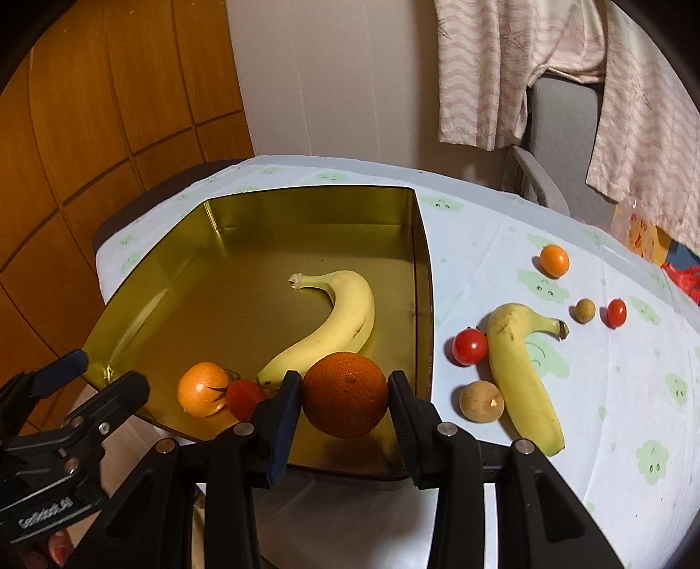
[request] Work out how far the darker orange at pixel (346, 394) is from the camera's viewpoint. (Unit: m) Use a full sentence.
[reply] The darker orange at pixel (346, 394) has a depth from the camera of 0.102 metres.
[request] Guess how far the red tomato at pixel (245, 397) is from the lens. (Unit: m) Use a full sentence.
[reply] Judging by eye, the red tomato at pixel (245, 397) is 0.149 metres from the camera.
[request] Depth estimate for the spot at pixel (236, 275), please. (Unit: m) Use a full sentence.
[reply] The camera is separated from the spot at pixel (236, 275) by 0.272 metres.
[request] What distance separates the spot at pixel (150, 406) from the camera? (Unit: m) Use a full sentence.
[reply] In this image, the depth of the spot at pixel (150, 406) is roughly 0.167 metres.
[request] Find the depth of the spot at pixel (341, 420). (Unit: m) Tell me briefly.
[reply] The depth of the spot at pixel (341, 420) is 0.101 metres.
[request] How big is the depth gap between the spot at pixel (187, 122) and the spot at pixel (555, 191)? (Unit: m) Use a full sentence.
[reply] Measured from the camera, the spot at pixel (187, 122) sits behind the spot at pixel (555, 191) by 0.500 metres.
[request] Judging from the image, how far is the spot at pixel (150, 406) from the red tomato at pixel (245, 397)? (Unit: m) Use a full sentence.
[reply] The Euclidean distance from the spot at pixel (150, 406) to the red tomato at pixel (245, 397) measures 0.104 metres.
